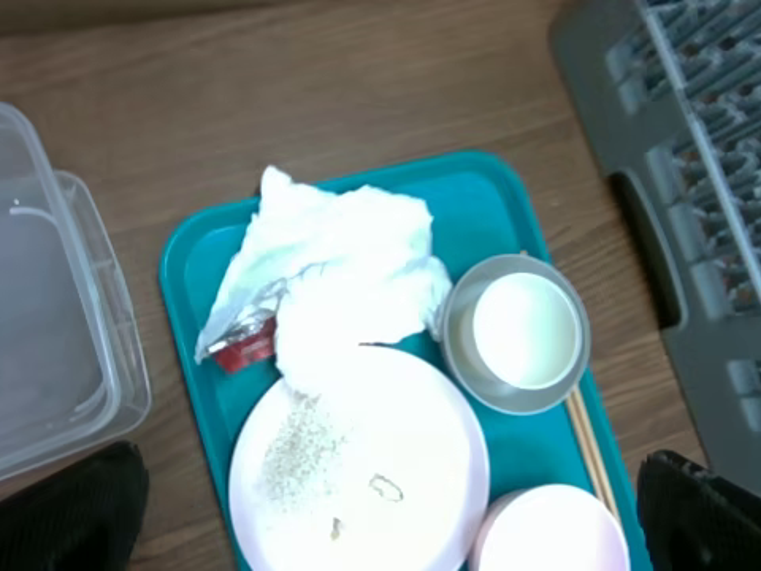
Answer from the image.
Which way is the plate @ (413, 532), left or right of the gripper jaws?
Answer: That's right.
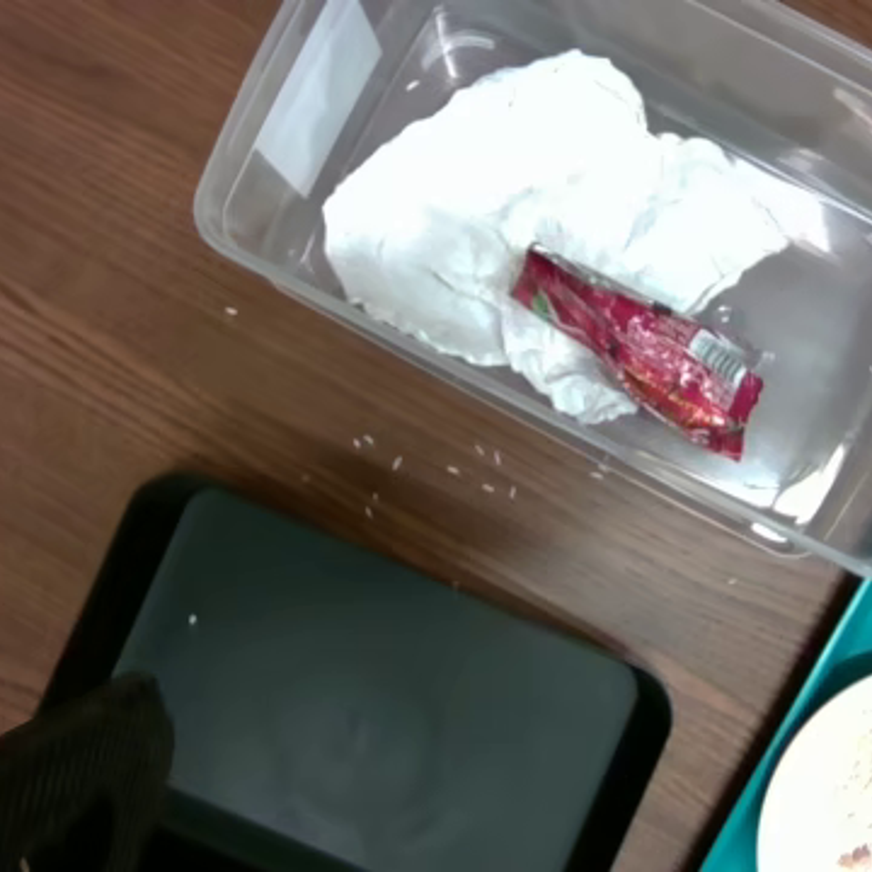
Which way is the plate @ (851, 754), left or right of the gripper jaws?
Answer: That's right.
